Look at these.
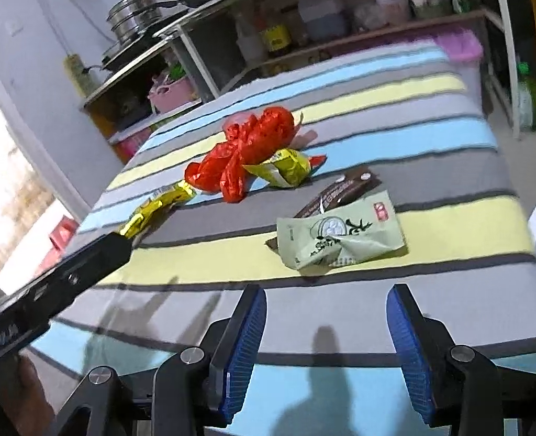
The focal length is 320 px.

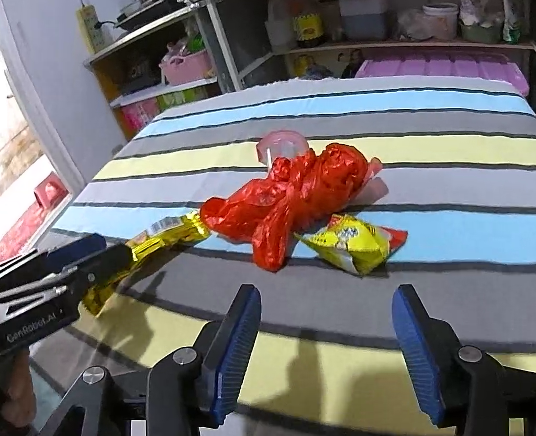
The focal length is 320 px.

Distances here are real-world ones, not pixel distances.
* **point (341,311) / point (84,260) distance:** 16.4 cm
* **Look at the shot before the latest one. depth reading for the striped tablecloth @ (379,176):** 23.0 cm
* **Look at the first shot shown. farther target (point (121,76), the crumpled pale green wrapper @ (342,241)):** point (121,76)
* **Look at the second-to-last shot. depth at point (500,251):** 14.0 cm
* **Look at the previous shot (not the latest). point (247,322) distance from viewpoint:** 9.8 cm
